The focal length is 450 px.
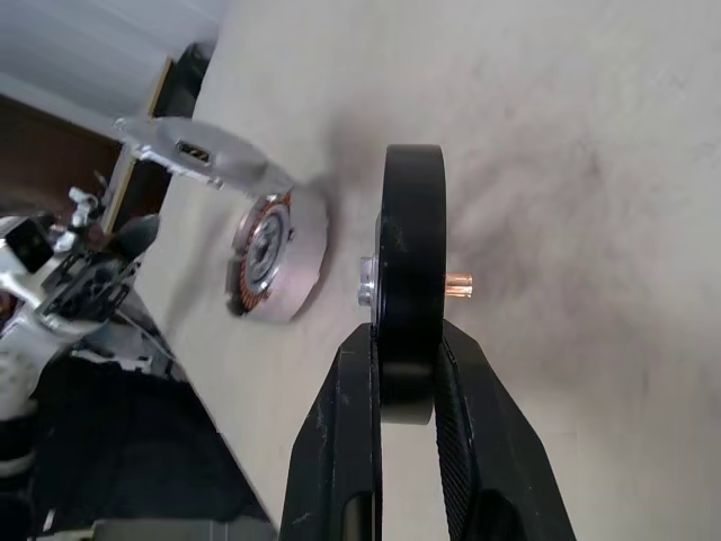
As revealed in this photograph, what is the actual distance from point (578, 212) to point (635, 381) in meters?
0.055

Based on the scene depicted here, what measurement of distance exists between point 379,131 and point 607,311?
17.6 centimetres

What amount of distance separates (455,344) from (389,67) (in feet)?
0.759

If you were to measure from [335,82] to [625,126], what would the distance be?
23.5 cm

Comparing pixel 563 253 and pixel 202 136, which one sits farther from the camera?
pixel 202 136

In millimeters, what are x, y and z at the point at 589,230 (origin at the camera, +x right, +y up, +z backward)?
(73, 12, -138)

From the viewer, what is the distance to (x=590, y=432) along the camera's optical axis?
0.122 metres

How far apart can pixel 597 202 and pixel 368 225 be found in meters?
0.130

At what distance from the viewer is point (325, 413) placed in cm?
7.3

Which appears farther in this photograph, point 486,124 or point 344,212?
point 344,212

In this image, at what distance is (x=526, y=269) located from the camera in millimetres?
153

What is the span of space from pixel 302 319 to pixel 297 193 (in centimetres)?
7.8

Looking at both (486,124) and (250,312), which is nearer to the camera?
(486,124)

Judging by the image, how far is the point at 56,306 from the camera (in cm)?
34.4

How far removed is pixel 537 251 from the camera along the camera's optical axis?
15.1cm

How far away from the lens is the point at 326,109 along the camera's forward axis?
1.075ft

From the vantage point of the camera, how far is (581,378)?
128mm

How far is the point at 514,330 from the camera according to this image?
0.151 metres

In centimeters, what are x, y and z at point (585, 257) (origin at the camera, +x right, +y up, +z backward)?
(7.1, 0.4, -13.7)

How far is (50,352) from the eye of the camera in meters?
0.370

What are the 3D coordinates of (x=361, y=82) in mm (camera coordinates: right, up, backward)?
(3, 125, -296)

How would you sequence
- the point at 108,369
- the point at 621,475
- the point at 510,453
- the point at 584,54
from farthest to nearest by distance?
1. the point at 108,369
2. the point at 584,54
3. the point at 621,475
4. the point at 510,453

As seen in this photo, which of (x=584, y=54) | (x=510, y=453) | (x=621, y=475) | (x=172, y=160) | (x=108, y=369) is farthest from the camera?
(x=108, y=369)
